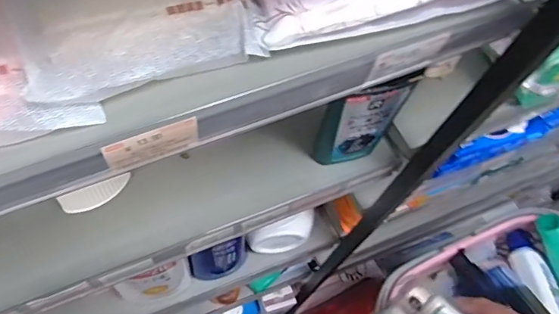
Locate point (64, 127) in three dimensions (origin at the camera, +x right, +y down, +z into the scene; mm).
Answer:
(-120, -16, 250)

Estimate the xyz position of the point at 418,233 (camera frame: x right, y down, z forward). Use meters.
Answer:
(0.379, 0.219, 1.382)

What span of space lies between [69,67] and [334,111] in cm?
25.7

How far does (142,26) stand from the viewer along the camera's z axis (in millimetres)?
257

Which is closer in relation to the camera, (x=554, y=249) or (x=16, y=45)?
(x=16, y=45)

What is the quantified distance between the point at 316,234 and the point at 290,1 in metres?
0.513

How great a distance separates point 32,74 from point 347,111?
0.918ft

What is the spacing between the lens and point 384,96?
434 millimetres

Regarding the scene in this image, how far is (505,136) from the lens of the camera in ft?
2.202

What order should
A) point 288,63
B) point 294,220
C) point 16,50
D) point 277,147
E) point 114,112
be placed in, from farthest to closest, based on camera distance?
point 294,220 > point 277,147 > point 288,63 > point 114,112 > point 16,50

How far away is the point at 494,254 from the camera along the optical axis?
86.7 centimetres

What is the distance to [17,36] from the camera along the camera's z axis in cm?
24.1

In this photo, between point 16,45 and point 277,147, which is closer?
point 16,45

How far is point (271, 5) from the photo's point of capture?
301mm

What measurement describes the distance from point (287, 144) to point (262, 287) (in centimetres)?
48.7

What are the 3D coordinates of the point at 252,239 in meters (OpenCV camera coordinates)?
(-0.043, 0.125, 0.702)

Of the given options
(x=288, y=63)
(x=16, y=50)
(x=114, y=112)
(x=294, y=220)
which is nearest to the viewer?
(x=16, y=50)

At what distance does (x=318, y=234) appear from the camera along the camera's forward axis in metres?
0.762

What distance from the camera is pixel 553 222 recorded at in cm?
82.1

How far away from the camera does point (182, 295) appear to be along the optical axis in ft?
2.260

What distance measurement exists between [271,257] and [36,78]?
556 millimetres

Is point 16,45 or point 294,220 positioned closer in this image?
point 16,45

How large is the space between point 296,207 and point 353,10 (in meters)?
0.240
